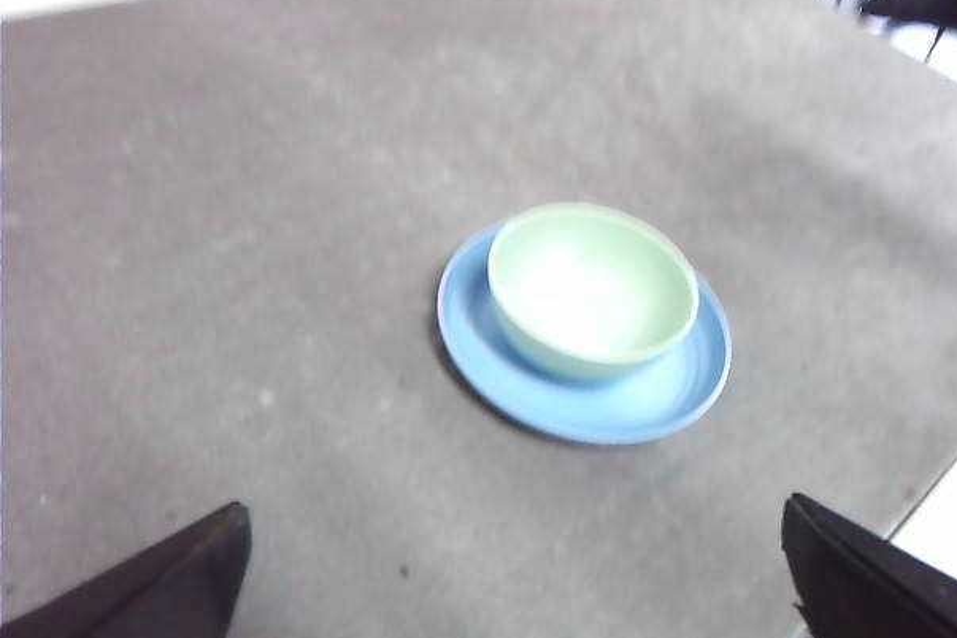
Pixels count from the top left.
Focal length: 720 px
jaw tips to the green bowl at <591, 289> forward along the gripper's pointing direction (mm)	408
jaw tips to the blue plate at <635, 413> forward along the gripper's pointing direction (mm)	308
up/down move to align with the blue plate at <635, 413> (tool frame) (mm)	129 down
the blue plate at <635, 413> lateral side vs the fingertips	right
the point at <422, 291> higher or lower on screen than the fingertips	higher
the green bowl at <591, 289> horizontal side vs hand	right
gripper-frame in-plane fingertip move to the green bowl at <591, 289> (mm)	52 right, 77 down
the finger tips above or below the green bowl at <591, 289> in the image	below
